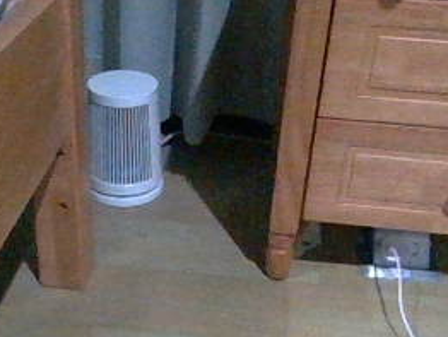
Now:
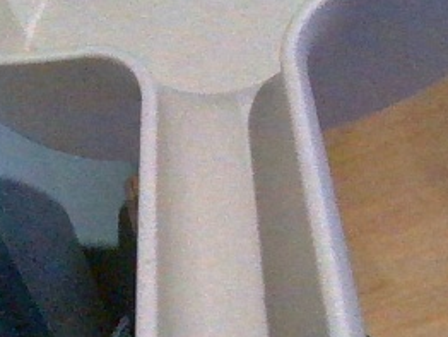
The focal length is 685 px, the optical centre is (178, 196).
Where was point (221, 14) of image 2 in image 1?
out of view
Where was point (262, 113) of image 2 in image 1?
out of view
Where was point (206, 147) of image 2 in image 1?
out of view
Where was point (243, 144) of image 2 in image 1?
out of view
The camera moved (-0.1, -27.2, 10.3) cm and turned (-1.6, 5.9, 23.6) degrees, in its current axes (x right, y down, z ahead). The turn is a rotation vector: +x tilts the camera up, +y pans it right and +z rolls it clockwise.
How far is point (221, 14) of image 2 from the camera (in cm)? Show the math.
Match in image 1: out of view, so can't triangulate
Depth: about 22.2 cm
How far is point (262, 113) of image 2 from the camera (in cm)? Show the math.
Match in image 1: out of view, so can't triangulate
Depth: about 11.4 cm
